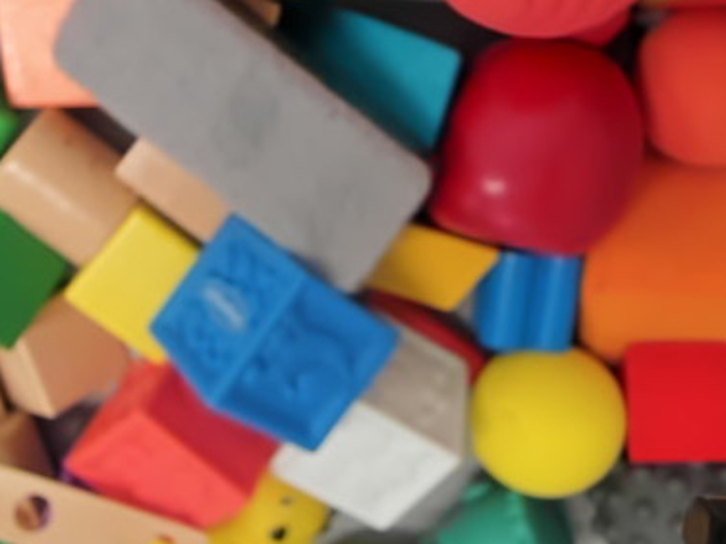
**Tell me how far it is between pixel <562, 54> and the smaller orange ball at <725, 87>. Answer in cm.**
5.5 cm

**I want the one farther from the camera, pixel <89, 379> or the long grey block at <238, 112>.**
pixel <89, 379>

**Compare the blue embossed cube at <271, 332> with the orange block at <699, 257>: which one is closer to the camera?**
the blue embossed cube

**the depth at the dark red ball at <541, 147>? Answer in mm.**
320 mm

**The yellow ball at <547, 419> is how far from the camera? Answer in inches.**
14.9 in

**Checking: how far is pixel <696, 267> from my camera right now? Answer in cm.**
36.2 cm

